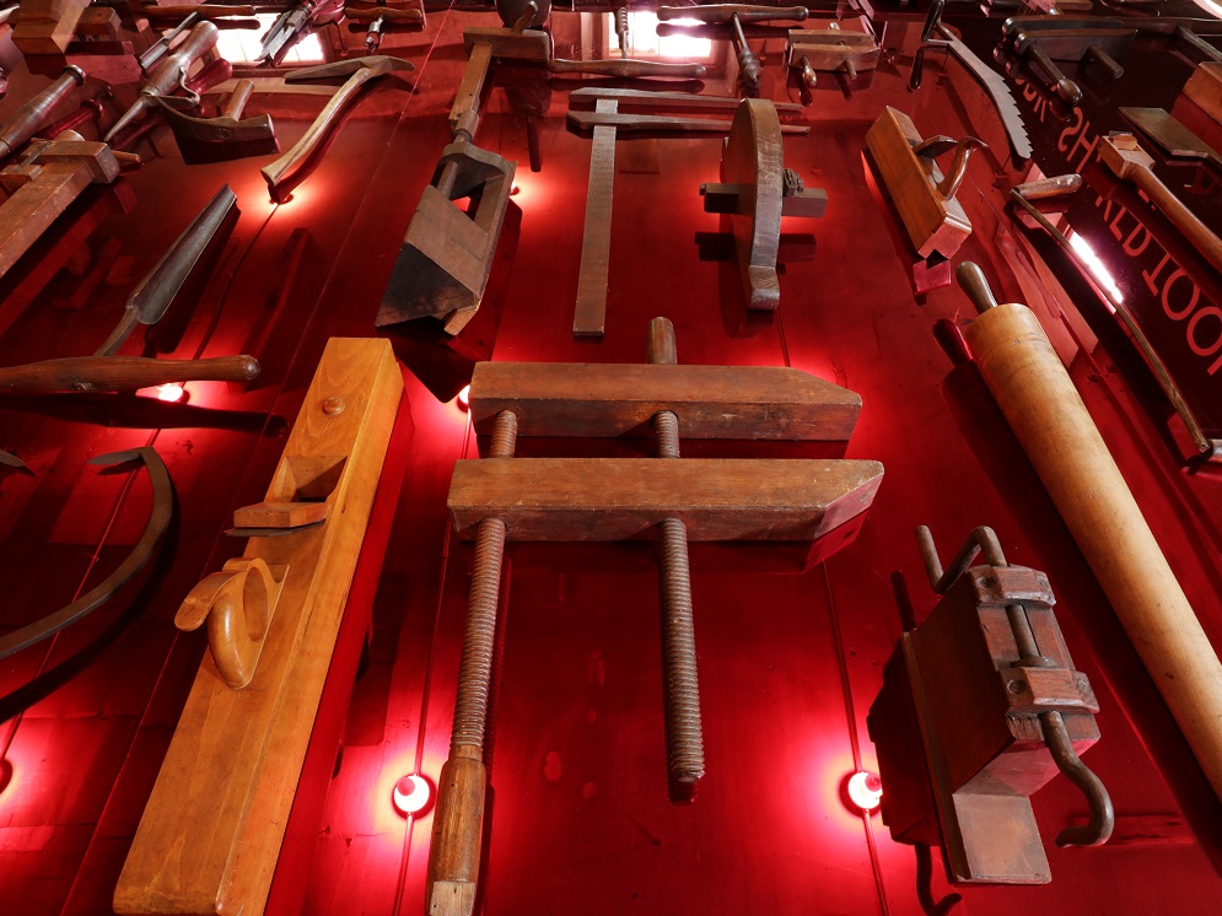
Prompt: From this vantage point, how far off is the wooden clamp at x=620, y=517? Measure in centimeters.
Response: around 63.8 centimeters

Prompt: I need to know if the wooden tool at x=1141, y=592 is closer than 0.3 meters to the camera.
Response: nope

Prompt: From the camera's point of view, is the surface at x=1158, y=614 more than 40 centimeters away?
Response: yep

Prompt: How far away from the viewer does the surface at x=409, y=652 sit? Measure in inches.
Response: around 25.3 inches

